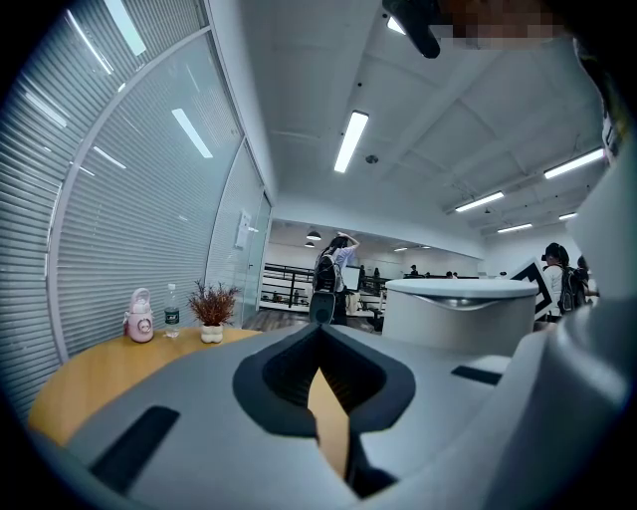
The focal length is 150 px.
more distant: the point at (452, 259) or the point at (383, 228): point at (452, 259)
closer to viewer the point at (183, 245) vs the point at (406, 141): point at (183, 245)
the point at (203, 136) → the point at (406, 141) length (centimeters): 320
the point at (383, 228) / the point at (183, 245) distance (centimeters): 380
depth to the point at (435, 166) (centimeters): 261
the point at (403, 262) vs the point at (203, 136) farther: point at (403, 262)
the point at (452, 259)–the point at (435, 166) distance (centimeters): 410
